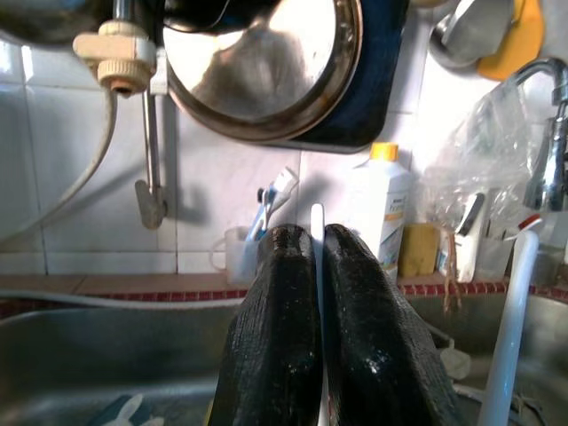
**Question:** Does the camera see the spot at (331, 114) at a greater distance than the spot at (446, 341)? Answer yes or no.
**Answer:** No.

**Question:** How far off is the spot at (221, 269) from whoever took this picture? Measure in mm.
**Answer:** 583 mm.

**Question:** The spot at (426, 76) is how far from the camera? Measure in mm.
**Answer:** 577 mm.

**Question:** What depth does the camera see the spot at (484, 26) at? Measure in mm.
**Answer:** 500 mm.

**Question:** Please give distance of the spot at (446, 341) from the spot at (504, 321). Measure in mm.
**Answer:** 588 mm.

